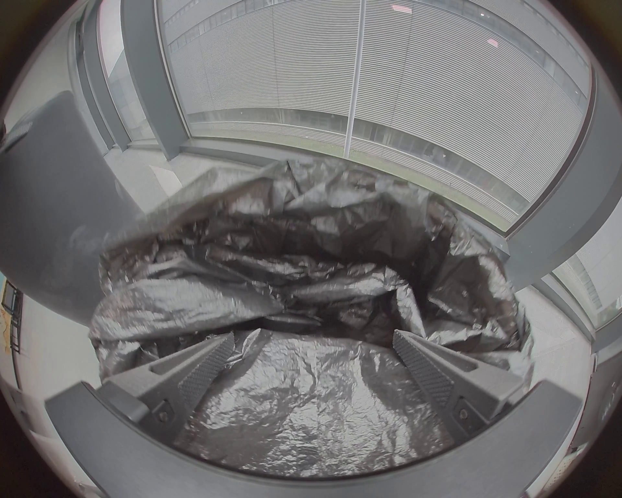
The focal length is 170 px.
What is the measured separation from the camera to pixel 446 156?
31.3 cm

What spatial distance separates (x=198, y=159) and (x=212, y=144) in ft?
0.301

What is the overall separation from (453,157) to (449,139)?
46 millimetres

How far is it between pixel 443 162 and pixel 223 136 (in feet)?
2.692

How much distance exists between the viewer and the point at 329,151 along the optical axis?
1.556ft

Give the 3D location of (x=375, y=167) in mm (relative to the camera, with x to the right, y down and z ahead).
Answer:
(191, -238, 444)

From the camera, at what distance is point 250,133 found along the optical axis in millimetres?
545

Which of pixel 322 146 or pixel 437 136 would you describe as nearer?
pixel 437 136

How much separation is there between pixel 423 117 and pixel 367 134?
14.9 centimetres

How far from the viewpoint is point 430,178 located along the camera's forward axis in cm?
38.1

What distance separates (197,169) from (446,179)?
85.3cm

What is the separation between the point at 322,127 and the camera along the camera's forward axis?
0.422 m

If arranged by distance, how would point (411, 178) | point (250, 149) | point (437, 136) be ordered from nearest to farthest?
point (437, 136), point (411, 178), point (250, 149)

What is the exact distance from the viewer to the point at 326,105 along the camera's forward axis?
1.197 ft

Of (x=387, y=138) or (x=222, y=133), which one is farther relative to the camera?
(x=222, y=133)

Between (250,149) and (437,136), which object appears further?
(250,149)

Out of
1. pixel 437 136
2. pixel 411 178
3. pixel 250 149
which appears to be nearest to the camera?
pixel 437 136

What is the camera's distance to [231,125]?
1.781 feet

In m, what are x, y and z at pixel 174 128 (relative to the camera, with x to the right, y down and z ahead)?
(-0.665, -0.591, 0.567)

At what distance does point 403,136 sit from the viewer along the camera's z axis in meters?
0.339

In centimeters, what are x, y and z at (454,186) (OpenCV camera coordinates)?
(38.9, -17.2, 35.5)

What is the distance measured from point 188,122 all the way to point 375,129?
0.874 m

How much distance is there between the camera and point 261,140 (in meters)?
0.550
